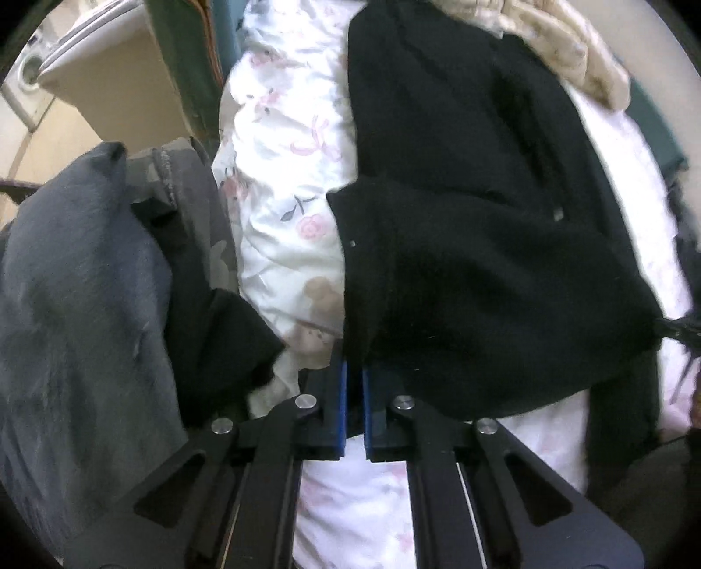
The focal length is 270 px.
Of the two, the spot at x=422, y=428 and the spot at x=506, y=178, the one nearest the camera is the spot at x=422, y=428.
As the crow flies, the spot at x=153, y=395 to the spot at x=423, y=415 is 124 mm.
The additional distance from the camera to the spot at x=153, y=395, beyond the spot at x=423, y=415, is 25 mm.
